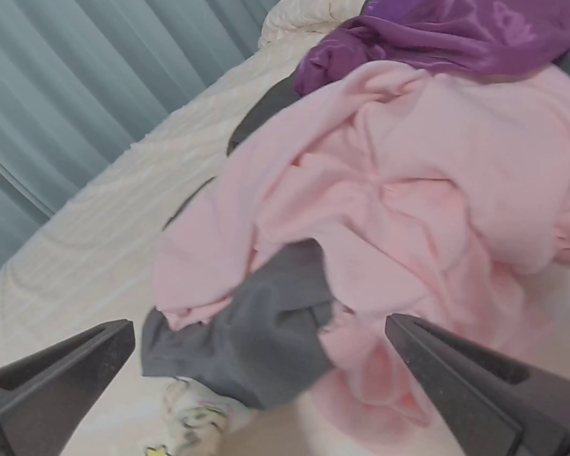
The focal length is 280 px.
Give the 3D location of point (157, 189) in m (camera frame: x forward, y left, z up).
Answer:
(0.445, 0.219, 0.062)

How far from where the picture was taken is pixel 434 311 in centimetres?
9.3

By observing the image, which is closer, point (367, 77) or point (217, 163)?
point (367, 77)

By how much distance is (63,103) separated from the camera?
34.44 inches

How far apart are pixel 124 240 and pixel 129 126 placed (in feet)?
2.990

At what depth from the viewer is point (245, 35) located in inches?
40.84

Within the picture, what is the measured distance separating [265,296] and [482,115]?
119mm

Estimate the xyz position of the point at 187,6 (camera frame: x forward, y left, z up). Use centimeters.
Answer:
(85.5, 37.9, 88.3)

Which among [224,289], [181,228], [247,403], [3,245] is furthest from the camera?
[3,245]

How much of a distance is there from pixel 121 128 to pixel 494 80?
128.6cm

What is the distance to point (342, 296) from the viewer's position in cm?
10.1

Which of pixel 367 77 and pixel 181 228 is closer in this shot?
pixel 367 77

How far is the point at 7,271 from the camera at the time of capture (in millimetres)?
775

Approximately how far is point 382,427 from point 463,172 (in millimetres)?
110

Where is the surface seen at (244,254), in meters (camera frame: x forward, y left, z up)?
(0.156, 0.022, -0.015)

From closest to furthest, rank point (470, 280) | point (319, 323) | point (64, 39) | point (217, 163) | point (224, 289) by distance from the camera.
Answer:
point (470, 280) → point (319, 323) → point (224, 289) → point (217, 163) → point (64, 39)

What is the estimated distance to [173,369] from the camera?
0.571ft

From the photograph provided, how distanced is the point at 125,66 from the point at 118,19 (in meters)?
0.200

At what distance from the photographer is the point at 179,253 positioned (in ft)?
0.648

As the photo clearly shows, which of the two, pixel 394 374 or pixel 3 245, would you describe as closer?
pixel 394 374

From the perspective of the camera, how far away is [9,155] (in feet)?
2.886

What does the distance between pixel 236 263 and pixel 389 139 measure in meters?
0.105

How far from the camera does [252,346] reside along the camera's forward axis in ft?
0.409
